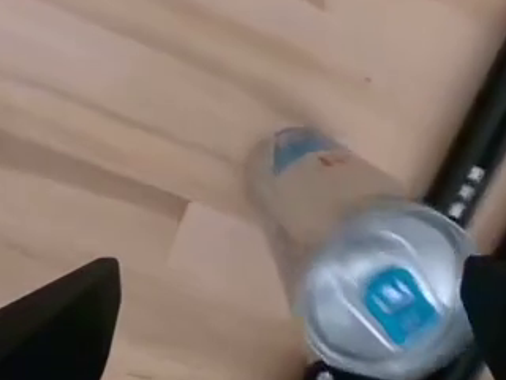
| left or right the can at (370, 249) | right |
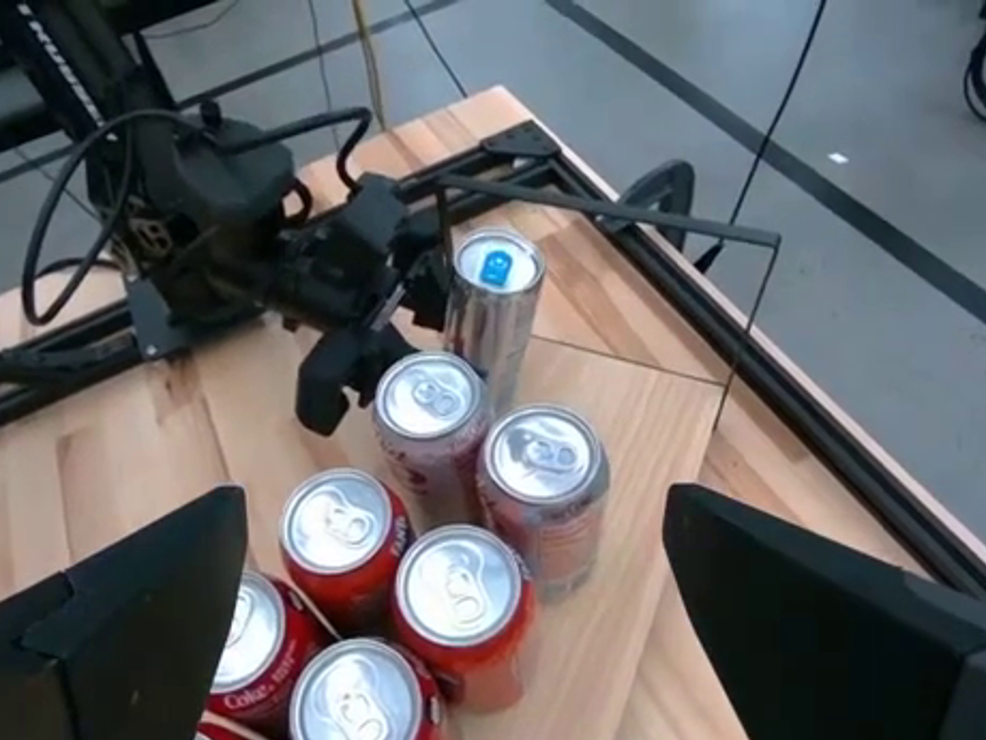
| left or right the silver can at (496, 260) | right |
